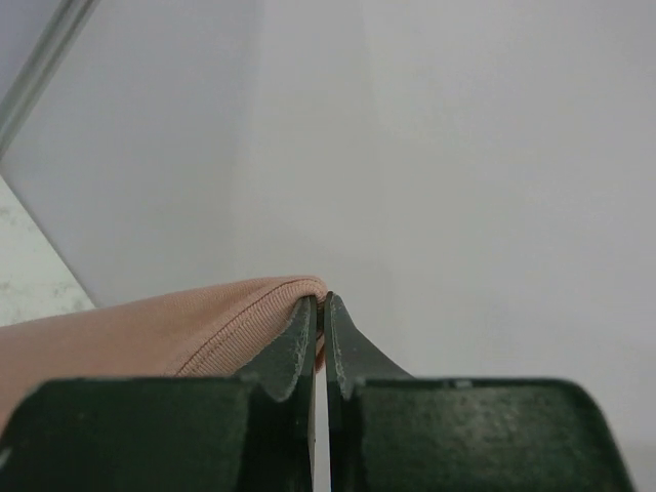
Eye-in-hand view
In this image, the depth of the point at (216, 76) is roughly 61.1 cm.
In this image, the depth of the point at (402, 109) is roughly 53.1 cm.
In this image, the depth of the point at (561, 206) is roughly 48.8 cm.
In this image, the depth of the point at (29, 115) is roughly 74.8 cm.
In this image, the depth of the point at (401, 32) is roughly 51.5 cm.
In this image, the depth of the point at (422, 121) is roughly 52.6 cm.
